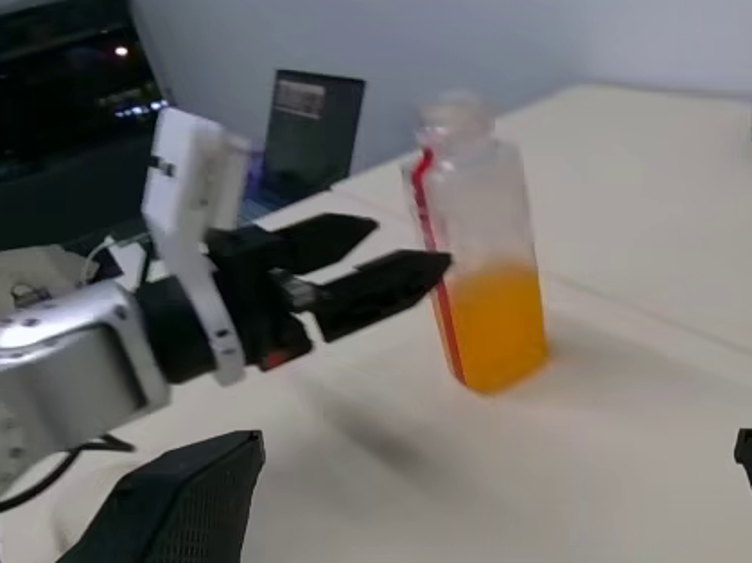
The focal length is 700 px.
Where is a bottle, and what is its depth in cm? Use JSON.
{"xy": [467, 178], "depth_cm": 34.4}
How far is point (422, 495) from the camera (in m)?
0.344
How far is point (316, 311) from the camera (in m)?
0.311
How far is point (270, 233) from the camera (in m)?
0.322
